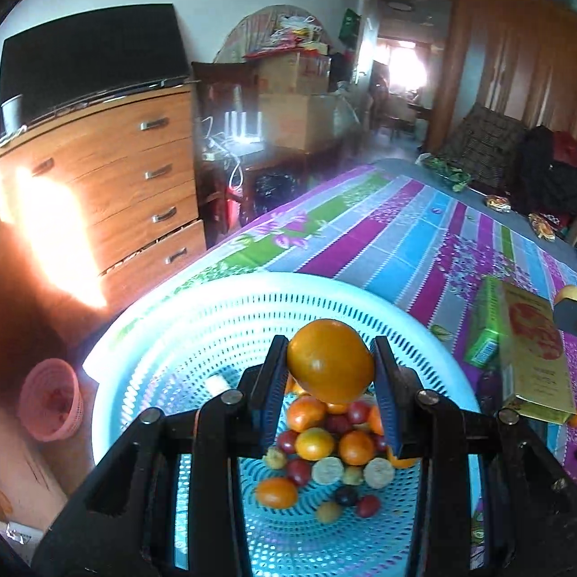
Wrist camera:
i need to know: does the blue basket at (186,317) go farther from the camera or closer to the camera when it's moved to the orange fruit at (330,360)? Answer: closer
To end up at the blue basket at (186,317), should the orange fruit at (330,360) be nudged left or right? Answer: left
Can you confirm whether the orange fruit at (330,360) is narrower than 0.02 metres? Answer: nope
